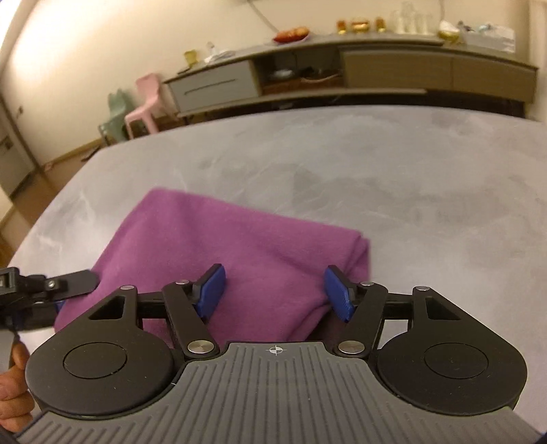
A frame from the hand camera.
The scene depth at the surface at (373, 363) is 5.5 centimeters.
The scene depth at the surface at (394, 27) is 106.8 centimeters.
The scene depth at the surface at (377, 318) is 7.3 centimeters.
The scene depth at the surface at (261, 32) is 137.0 centimeters.
The scene depth at the surface at (287, 362) is 5.6 centimeters.
